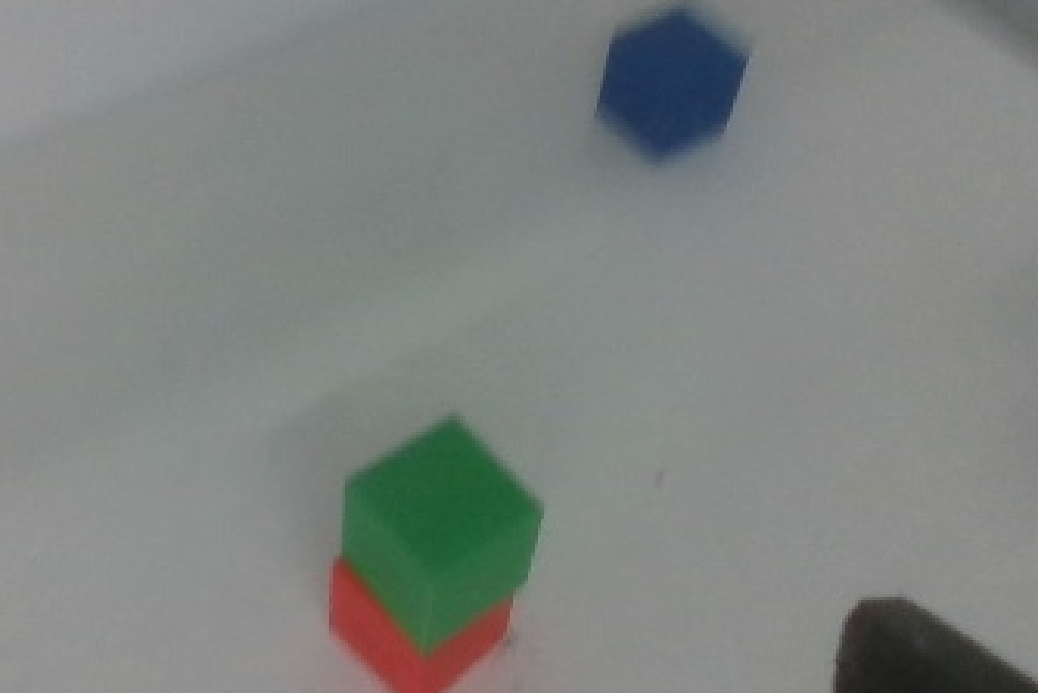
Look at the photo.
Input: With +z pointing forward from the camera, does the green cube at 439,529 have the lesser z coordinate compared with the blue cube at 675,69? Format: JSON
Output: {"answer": "yes"}
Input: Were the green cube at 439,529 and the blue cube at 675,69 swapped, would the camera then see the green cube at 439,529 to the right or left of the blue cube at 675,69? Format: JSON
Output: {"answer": "right"}
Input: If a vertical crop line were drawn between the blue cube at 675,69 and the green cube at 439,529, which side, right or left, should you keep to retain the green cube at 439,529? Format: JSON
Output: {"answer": "left"}
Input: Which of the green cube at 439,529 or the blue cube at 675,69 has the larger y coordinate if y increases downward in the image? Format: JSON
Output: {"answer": "the green cube"}
